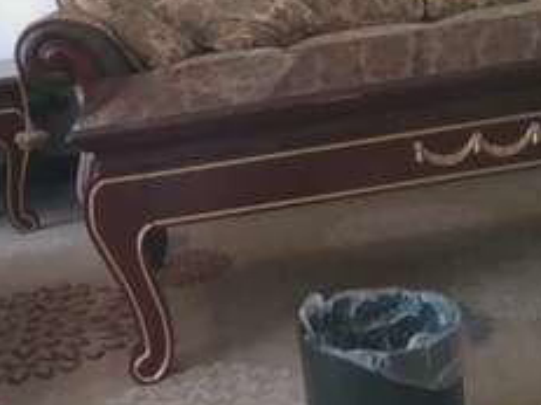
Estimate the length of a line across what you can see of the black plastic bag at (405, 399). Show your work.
Physical span: about 20.5 cm
Endpoints: (305, 399), (464, 399)
Span in pixels = 464 - 305 = 159 px
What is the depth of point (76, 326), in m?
2.13
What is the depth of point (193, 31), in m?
3.12
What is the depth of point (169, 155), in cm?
167.1
